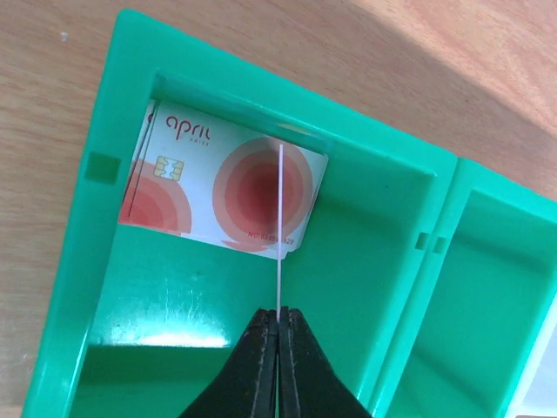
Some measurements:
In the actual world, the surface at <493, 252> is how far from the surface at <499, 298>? 2.8 cm
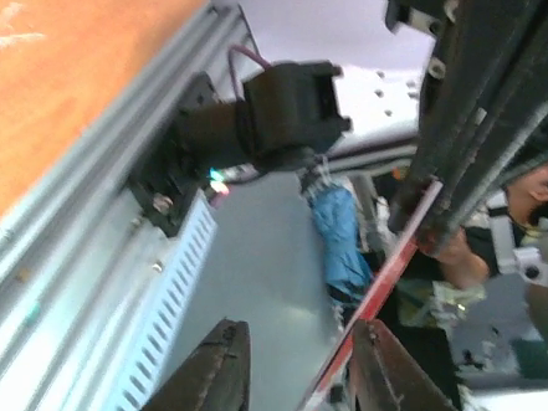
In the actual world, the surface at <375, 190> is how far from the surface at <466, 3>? 136.4 cm
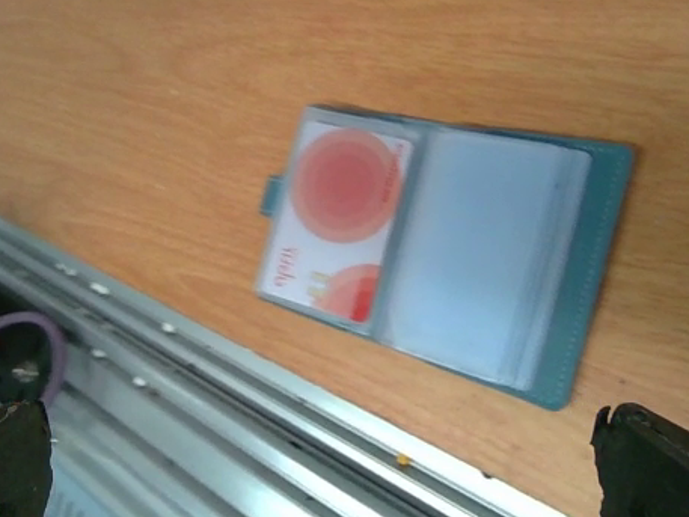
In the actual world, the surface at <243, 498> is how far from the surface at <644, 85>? 26.3 cm
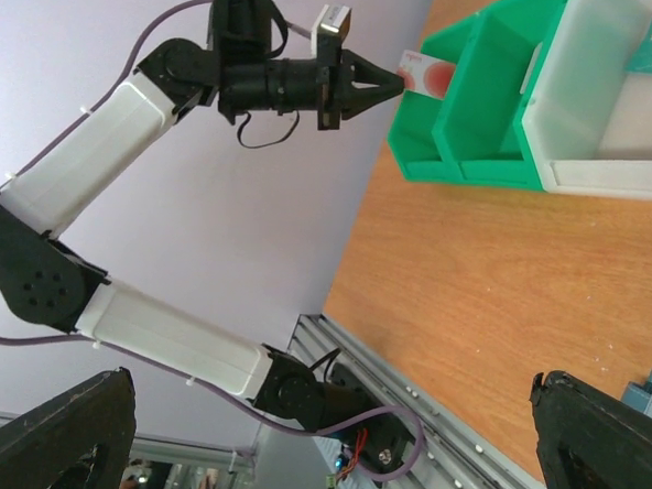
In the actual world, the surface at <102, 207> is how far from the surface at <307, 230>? 34.9 cm
